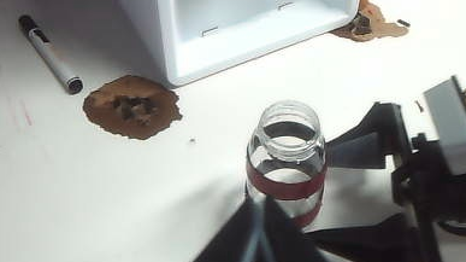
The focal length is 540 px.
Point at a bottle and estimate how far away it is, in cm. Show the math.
Position in the image: (285, 150)
Opposite edges: (247, 164), (325, 164)
Size in the image = 325 − 247 = 78 px
True size ≈ 6.0 cm
Distance = focal length × true size ÷ size in the image = 540 × 6.0 ÷ 78 = 41.5 cm
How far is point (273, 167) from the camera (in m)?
0.406
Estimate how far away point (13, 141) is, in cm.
56.4
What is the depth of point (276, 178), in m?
0.409
